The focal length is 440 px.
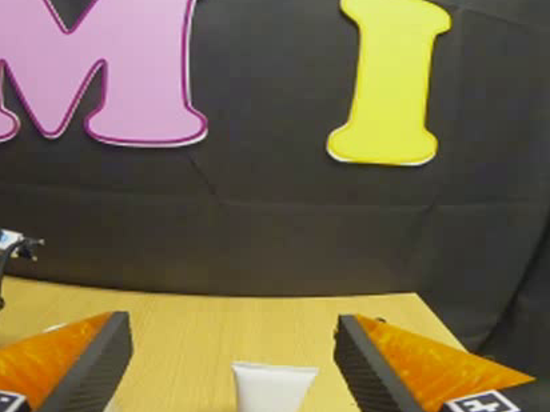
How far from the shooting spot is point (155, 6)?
1.491ft

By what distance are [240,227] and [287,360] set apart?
219mm

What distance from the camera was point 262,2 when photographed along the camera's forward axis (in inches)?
18.87

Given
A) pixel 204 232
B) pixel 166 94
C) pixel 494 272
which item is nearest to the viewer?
pixel 166 94

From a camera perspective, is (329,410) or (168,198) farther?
(168,198)

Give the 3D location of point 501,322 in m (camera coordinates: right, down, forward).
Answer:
(0.497, 0.297, 0.792)

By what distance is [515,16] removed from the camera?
0.557 metres

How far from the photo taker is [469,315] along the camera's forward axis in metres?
0.748

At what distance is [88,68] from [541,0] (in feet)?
2.512

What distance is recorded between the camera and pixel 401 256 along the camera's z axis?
2.165 feet

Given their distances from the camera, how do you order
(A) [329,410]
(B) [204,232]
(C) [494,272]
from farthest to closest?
(C) [494,272]
(B) [204,232]
(A) [329,410]

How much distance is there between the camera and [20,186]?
19.83 inches

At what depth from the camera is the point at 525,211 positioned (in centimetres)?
68.4

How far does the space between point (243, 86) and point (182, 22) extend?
0.123m

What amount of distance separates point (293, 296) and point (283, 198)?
200 mm

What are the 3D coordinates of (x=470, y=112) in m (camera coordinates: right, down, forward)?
(0.309, -0.156, 0.590)

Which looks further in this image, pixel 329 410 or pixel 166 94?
pixel 166 94

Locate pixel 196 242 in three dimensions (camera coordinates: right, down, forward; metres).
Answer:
(-0.110, 0.059, 0.587)

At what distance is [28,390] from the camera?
8.2 centimetres

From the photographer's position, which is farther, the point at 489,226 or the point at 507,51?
the point at 489,226

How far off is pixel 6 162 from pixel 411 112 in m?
0.578

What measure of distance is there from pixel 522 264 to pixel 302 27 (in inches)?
25.74

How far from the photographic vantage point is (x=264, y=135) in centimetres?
54.0
